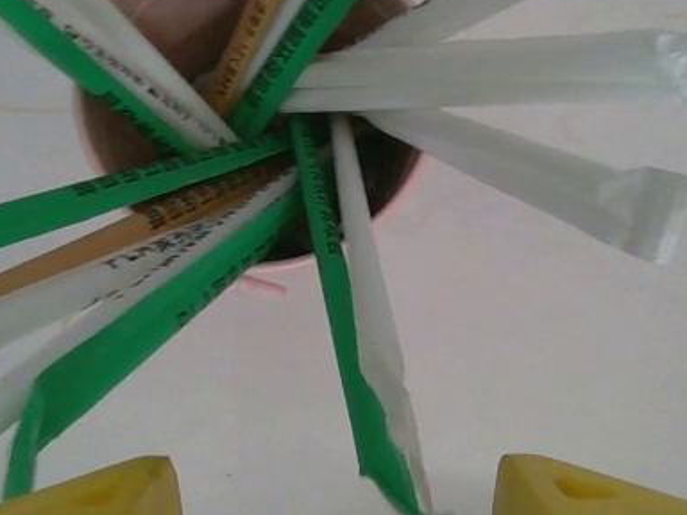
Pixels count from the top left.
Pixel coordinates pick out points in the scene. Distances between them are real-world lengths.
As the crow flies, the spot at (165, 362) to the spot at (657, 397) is 207 millimetres.
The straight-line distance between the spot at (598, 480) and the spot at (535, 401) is 224 millimetres.
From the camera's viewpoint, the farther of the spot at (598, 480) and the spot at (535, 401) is the spot at (535, 401).
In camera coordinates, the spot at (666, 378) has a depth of 303 millimetres.
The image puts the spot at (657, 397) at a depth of 302 millimetres.
